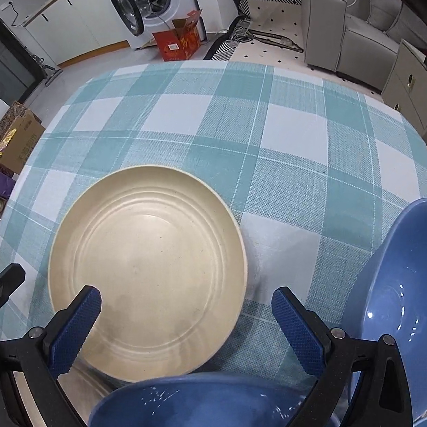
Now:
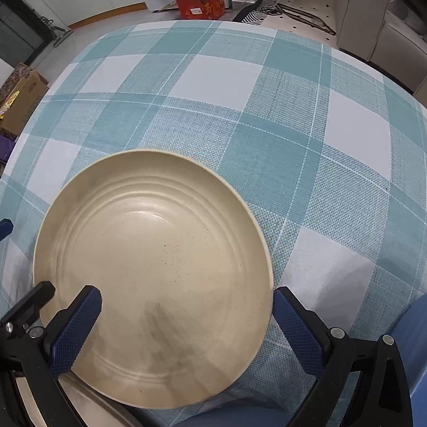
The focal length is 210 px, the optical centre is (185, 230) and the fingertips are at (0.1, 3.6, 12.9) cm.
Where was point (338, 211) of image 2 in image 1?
[276, 196]
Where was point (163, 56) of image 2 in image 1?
[137, 98]
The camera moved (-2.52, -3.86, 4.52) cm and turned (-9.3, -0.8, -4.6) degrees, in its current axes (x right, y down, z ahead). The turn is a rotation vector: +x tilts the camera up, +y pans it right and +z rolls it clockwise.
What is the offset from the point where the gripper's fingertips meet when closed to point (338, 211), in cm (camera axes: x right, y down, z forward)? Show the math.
Same point in image 1: (276, 196)
Lens distortion: too large to triangulate
Estimated depth ≈ 12.7 cm
Right of the camera ≈ 11.5 cm
Down from the camera ≈ -1.4 cm
Offset = (right, down, depth) - fingertips = (11.5, -1.4, 12.7) - (0.1, 3.6, 12.9) = (11.4, -5.0, -0.2) cm
Between the fingers? no
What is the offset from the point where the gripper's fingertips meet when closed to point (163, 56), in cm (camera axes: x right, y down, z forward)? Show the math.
Same point in image 1: (137, 98)
Lens distortion: too large to triangulate
Estimated depth ≈ 18.8 cm
Right of the camera ≈ -2.7 cm
Down from the camera ≈ -21.1 cm
Offset = (right, down, depth) - fingertips = (-2.7, -21.1, 18.8) - (0.1, 3.6, 12.9) = (-2.8, -24.7, 5.9) cm
Between the fingers? no
